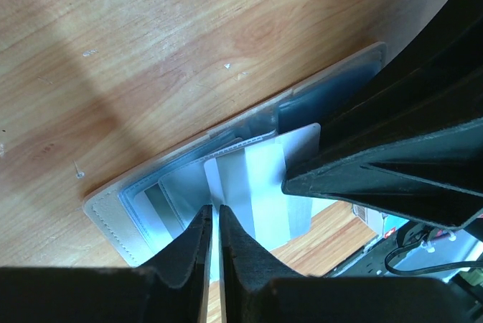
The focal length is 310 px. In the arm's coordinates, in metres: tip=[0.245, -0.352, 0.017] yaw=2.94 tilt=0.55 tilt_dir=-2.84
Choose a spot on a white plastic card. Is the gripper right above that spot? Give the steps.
White plastic card: pixel (267, 185)
Going straight down, the gripper lands at: (205, 198)
Gap right in the image ≈ 0.023 m
Gap up in the image ≈ 0.012 m
Image right, in the arm's axes = (cos(yaw), sin(yaw)) = (cos(2.94), sin(2.94)) = (-0.980, 0.200)
Image up, in the arm's axes = (-sin(yaw), cos(yaw)) = (-0.200, -0.980)
Move = gap right * image right + gap up * image up = 0.023 * (-0.980, 0.200) + 0.012 * (-0.200, -0.980) = (-0.025, -0.007) m
Goal = tip + move = (0.245, -0.352) + (-0.025, -0.007) = (0.220, -0.359) m
Distance to move = sqrt((-0.025)^2 + (-0.007)^2) = 0.026 m
Lined up (within 0.02 m)? 0.026 >= 0.02, so no
